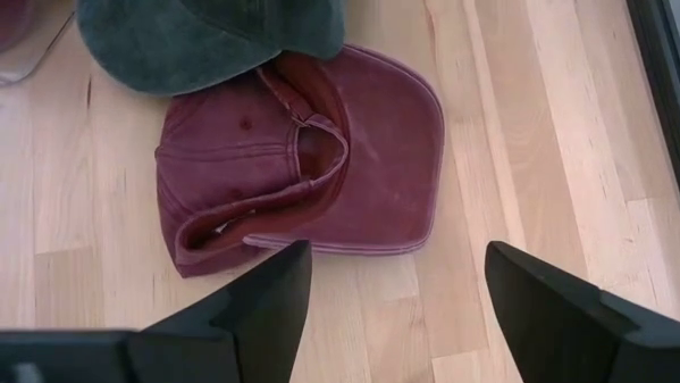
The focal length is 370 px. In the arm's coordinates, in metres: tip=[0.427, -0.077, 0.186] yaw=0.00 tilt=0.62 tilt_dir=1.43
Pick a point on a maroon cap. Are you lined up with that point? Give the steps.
Maroon cap: at (302, 159)
Spot straight below the gripper: (351, 289)
Gap right in the picture ≈ -0.040 m
Gap up in the picture ≈ 0.095 m
Picture right, in the arm's axes = (cos(yaw), sin(yaw)) = (cos(0.00), sin(0.00)) = (1.000, 0.000)
Picture up, in the arm's axes = (-sin(yaw), cos(yaw)) = (0.000, 1.000)
Move = gap right · picture right + gap up · picture up = -0.040 · (1.000, 0.000) + 0.095 · (0.000, 1.000) = (-0.040, 0.095) m
Goal = tip + move = (0.427, -0.077) + (-0.040, 0.095) = (0.387, 0.018) m
Length of the move = √((-0.040)² + 0.095²) = 0.103 m
Lined up (within 0.02 m)? 0.103 ≥ 0.02, so no
